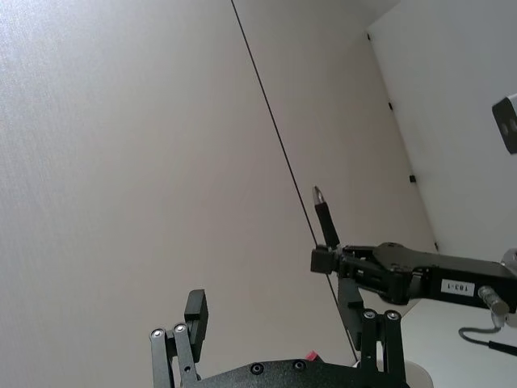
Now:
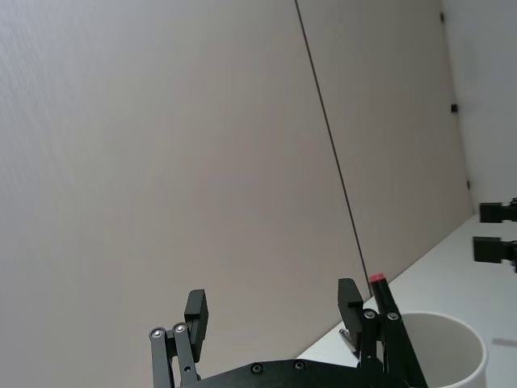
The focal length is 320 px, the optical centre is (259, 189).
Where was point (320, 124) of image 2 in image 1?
[293, 198]
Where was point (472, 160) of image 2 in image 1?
[435, 223]
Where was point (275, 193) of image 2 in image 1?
[257, 263]
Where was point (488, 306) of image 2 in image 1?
[464, 362]
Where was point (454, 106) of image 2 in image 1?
[412, 177]
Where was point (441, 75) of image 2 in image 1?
[397, 151]
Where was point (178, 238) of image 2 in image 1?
[167, 309]
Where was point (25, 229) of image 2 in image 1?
[27, 306]
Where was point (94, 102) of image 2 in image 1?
[97, 189]
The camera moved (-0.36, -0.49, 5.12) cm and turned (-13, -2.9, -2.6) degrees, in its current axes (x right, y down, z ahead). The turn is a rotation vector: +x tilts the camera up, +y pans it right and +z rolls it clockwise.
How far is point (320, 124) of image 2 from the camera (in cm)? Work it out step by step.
In image 1: (293, 198)
Lens distortion: small
With the camera's turn undone = (293, 198) rotated by (13, 2.9, 2.6) degrees = (312, 126)
Parallax in x = 312 − 320 = -8 px, too small to triangulate
Depth by eye ≈ 47.8 cm
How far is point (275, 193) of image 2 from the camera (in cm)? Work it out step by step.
In image 1: (257, 263)
Lens distortion: small
With the camera's turn undone = (257, 263) rotated by (13, 2.9, 2.6) degrees = (271, 189)
Parallax in x = 271 − 275 = -4 px, too small to triangulate
Depth by eye ≈ 42.7 cm
